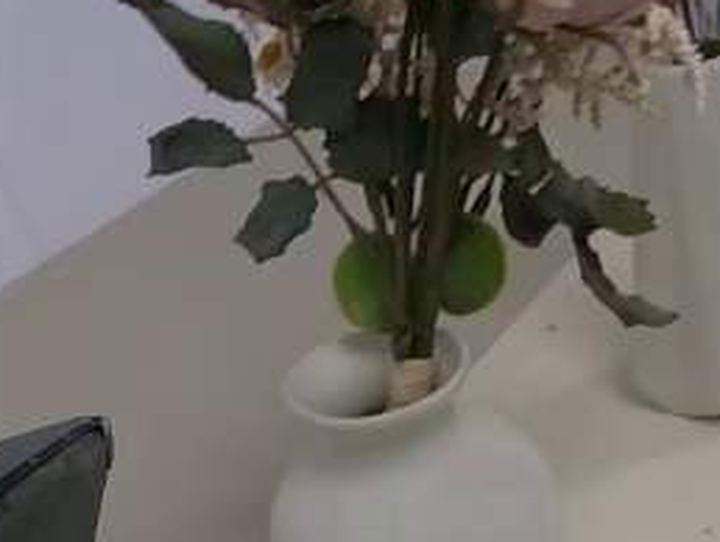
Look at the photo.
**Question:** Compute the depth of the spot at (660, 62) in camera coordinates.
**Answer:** 25.3 cm or so.

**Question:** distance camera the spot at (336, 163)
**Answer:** Around 26.4 cm.

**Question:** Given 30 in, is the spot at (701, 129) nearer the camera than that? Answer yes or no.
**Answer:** yes

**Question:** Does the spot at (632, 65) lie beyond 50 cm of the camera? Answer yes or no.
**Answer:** no

